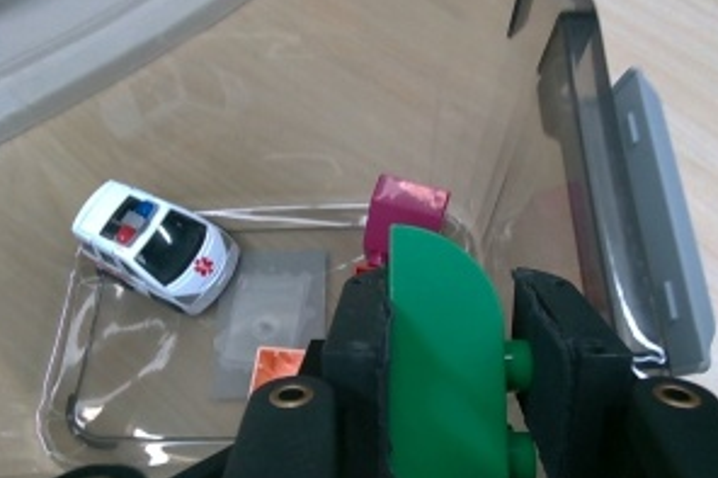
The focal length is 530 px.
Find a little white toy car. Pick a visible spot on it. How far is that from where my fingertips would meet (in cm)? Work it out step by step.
Where the fingertips would meet: at (450, 307), depth ≈ 11.2 cm
Little white toy car: at (151, 243), depth ≈ 21.7 cm
Forward = object depth − fingertip depth = 21.7 − 11.2 = 10.5 cm
Right of the fingertips ≈ -11.5 cm
Down from the fingertips ≈ -2.0 cm
Straight-line distance = √(forward² + right² + down²) = √(10.5² + (-11.5)² + (-2.0)²) = 15.7 cm
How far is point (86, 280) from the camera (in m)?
0.254
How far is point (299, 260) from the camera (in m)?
0.253
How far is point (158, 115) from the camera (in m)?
0.291
